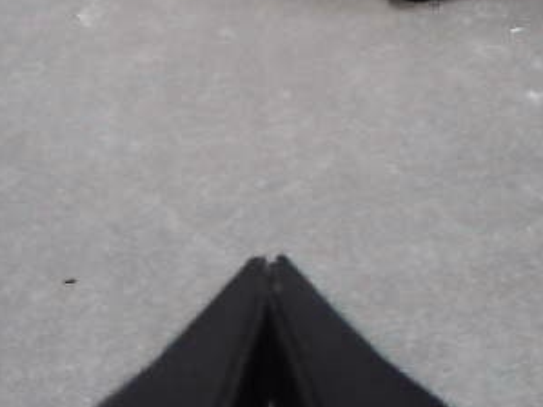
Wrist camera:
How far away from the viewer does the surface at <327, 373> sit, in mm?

approx. 94 mm

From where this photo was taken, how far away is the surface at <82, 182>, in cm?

approx. 32.5 cm

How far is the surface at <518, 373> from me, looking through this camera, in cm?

approx. 24.2 cm

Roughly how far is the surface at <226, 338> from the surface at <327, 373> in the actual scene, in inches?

approx. 0.6 in

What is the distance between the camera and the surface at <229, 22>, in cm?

approx. 41.1 cm

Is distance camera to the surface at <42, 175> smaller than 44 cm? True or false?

true

